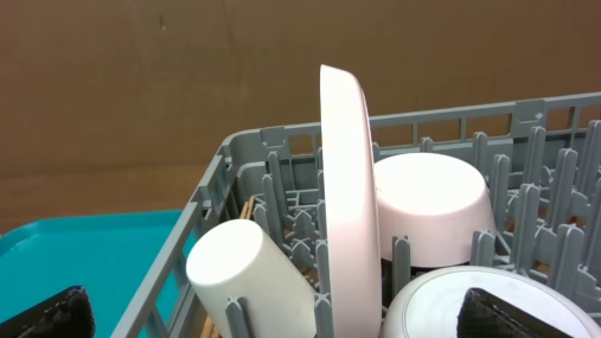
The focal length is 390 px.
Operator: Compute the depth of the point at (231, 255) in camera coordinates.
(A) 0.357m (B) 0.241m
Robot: B
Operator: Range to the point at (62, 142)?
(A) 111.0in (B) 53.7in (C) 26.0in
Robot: C
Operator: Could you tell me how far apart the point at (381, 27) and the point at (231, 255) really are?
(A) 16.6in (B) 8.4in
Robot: A
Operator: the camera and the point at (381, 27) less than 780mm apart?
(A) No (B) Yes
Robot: B
